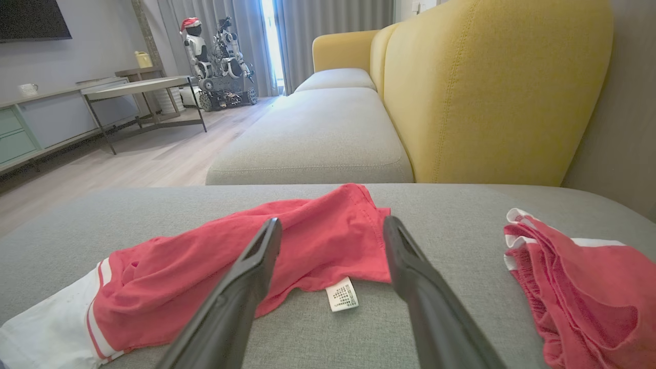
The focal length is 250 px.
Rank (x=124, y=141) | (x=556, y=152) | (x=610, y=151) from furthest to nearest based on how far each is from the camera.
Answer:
(x=124, y=141) → (x=556, y=152) → (x=610, y=151)

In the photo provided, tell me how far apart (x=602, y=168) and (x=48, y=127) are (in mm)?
2899

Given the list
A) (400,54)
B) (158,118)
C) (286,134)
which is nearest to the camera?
(286,134)

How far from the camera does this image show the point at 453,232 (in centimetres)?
31.0

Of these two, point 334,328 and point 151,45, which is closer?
point 334,328

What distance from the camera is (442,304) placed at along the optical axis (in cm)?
6.7

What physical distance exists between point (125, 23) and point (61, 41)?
0.841 m

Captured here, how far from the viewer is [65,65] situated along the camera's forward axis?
6.817 feet

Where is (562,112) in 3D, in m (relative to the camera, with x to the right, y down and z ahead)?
(0.440, -0.175, 0.457)

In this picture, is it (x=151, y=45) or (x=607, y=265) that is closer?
(x=607, y=265)

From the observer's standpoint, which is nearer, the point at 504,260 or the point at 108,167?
the point at 504,260

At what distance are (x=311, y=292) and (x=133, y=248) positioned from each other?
24.5 cm

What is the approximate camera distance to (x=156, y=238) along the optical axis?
0.300 metres

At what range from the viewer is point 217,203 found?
0.422 meters

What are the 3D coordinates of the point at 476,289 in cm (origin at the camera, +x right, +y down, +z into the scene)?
(14.2, 8.1, 24.0)

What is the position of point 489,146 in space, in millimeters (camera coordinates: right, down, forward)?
(326, -119, 505)

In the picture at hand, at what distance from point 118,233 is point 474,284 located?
0.474 metres

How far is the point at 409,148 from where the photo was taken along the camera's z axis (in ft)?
2.350

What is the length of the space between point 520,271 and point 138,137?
2952 mm

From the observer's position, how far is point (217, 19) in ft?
10.432

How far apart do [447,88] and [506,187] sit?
0.217 metres

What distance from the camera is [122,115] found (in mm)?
2272

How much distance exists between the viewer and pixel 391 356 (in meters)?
0.197
